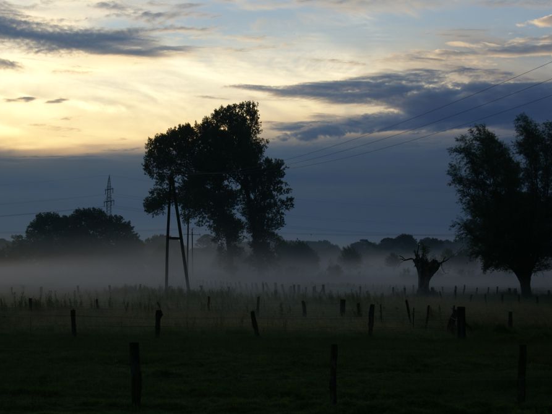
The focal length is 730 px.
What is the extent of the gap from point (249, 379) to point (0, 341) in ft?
39.9

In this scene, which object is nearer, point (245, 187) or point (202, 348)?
point (202, 348)

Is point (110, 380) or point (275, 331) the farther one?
point (275, 331)

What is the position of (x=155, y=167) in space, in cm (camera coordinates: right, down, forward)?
(-1298, -427, 7881)

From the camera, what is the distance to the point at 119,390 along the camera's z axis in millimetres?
18720

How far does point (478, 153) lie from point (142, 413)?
5274 centimetres

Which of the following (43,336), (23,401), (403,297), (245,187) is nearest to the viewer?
(23,401)

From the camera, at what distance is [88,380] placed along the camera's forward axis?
19.8 m

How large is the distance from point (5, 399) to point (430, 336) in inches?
728

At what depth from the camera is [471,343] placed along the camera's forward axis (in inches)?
1146

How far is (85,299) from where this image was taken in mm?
54185

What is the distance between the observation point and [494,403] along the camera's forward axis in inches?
681

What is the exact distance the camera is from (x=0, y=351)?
25024 millimetres

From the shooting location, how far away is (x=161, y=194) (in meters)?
76.8

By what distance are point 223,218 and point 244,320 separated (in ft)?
138

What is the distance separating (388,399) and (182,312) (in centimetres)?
2360

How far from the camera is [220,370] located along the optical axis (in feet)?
71.5

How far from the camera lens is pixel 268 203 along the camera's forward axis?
79067 mm

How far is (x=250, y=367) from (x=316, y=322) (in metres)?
13.4

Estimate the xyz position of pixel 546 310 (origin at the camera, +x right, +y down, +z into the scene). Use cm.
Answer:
(1606, 618, 4337)

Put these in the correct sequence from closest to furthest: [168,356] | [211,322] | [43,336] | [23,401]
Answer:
1. [23,401]
2. [168,356]
3. [43,336]
4. [211,322]

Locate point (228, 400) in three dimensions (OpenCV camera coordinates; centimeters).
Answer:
(-113, 464, 1749)
